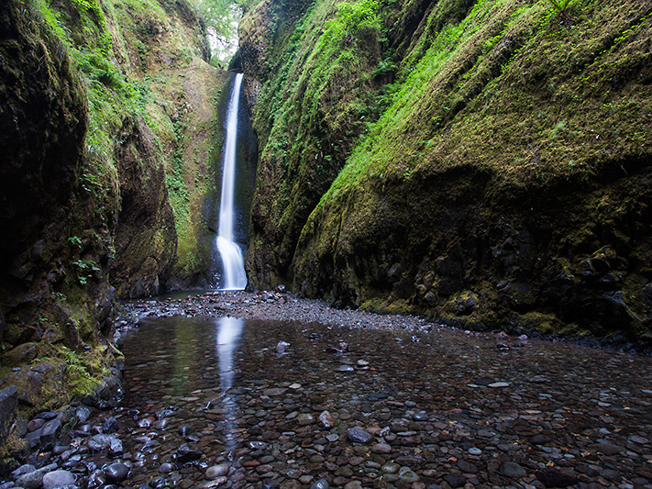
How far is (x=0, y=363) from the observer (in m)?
2.64

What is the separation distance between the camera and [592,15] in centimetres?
622

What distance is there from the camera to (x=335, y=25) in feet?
54.5

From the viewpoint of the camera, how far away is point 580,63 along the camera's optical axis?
5987mm

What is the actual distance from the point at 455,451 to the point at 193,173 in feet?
98.9

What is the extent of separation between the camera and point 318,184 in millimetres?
15918

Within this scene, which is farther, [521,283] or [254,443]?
[521,283]

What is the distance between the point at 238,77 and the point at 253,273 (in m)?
24.8

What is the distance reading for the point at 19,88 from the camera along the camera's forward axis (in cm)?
245

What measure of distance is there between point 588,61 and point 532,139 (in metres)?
1.59

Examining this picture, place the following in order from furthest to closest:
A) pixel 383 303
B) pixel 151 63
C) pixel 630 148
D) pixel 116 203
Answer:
pixel 151 63 > pixel 383 303 > pixel 116 203 > pixel 630 148

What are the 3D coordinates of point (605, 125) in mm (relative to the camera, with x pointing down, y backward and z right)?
(-1981, -5271, 4649)

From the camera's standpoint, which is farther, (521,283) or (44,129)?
(521,283)

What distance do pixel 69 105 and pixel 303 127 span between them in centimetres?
1589

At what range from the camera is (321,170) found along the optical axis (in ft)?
51.5

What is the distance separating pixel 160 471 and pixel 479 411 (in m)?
2.64

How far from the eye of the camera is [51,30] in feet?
9.47

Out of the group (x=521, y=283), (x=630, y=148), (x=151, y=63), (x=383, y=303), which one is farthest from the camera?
(x=151, y=63)

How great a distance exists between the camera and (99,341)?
14.0ft

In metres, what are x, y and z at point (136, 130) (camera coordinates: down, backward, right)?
(-4.72, -14.15, -7.83)

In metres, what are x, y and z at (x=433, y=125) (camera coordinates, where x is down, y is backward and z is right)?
(-3.19, -8.72, 2.88)

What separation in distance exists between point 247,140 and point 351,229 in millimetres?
24038

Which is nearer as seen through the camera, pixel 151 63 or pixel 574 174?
pixel 574 174
